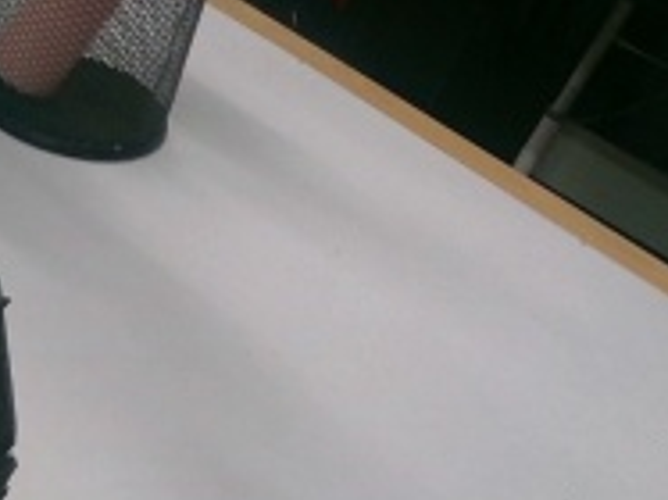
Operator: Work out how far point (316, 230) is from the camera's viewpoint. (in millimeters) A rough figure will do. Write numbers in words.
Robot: Three hundred thirty millimetres
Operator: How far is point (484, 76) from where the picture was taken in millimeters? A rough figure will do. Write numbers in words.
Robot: One thousand seven hundred eighty-four millimetres
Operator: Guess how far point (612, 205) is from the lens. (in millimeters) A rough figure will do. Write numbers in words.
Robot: One thousand seven hundred eight millimetres
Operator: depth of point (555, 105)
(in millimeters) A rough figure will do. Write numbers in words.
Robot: One thousand six hundred sixty-eight millimetres
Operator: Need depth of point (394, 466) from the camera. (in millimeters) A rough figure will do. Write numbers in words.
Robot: Two hundred thirty-eight millimetres
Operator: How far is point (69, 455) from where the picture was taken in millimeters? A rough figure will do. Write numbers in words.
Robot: One hundred ninety-two millimetres
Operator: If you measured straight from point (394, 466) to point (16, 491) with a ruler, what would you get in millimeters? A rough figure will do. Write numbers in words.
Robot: One hundred eleven millimetres
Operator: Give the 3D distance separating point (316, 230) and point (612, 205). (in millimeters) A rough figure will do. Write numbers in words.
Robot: One thousand five hundred seven millimetres
